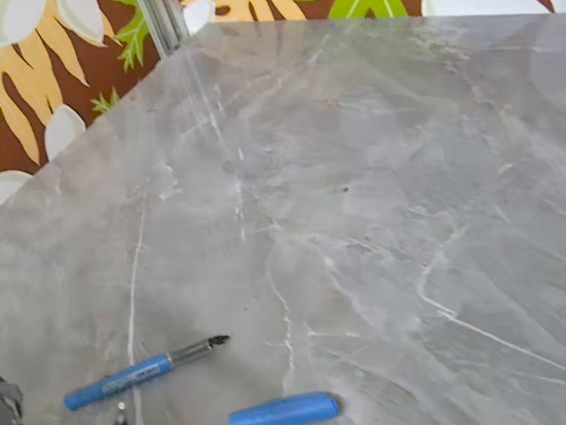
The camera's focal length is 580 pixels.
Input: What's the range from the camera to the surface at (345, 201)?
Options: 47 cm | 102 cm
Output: 47 cm
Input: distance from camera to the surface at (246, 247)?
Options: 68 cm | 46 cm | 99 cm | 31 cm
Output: 46 cm
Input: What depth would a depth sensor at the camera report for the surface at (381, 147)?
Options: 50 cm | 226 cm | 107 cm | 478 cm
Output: 50 cm
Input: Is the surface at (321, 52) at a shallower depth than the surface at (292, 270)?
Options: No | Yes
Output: No
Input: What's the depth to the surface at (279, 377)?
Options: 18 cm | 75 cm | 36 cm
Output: 36 cm
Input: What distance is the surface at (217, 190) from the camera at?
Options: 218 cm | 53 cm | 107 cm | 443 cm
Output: 53 cm
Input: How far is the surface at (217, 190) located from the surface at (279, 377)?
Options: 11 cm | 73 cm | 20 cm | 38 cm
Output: 20 cm
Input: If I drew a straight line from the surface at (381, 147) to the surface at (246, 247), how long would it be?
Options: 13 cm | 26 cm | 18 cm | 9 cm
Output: 13 cm
